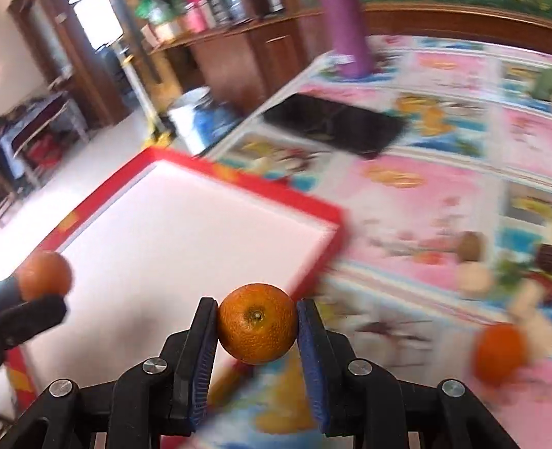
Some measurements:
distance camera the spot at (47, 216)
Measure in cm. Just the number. 217.3
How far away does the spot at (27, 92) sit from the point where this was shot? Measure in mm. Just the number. 3362
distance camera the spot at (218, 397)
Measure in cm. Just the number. 16.0
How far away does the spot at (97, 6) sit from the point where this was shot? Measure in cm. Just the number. 288.6
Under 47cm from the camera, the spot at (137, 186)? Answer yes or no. yes
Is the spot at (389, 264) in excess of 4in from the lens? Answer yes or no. yes
